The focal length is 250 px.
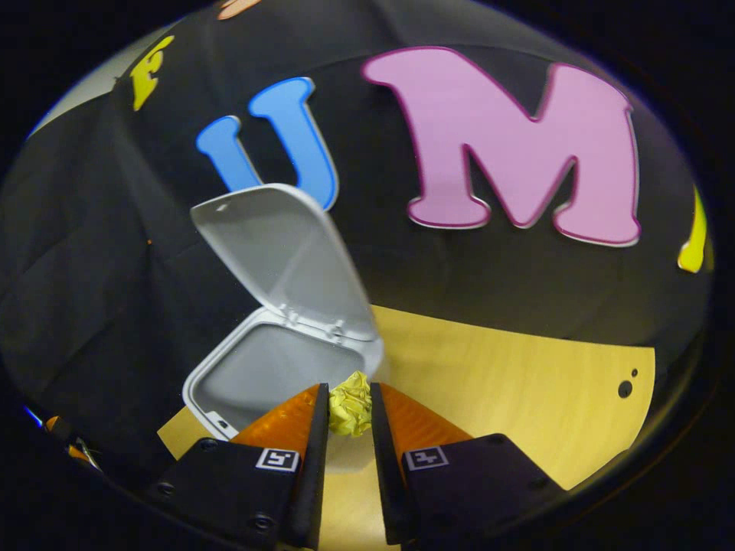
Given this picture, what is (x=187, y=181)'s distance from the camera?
0.42m

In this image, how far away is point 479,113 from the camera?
226 millimetres

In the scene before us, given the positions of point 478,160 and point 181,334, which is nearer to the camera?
point 478,160

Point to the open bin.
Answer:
(274, 375)

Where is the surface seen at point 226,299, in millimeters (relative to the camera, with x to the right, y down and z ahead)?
(-401, 78, 621)

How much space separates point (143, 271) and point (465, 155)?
2.828 feet

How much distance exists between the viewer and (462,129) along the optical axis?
25.7 centimetres

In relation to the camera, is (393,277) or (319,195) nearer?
(319,195)

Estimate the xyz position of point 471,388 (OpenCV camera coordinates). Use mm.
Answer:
(205, 239, 398)

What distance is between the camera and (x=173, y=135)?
1.122 feet

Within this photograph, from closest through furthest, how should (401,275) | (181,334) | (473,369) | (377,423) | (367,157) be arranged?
(377,423)
(367,157)
(473,369)
(401,275)
(181,334)

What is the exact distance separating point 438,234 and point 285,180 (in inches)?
12.42

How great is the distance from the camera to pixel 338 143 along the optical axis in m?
0.35

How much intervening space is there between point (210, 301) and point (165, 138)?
1.767ft

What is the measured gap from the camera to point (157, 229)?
0.46 metres

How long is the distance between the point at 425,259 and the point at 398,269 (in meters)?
0.07

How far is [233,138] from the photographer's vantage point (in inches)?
15.03

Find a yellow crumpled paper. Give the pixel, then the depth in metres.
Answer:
[351,402], 0.118 metres

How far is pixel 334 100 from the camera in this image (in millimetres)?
286
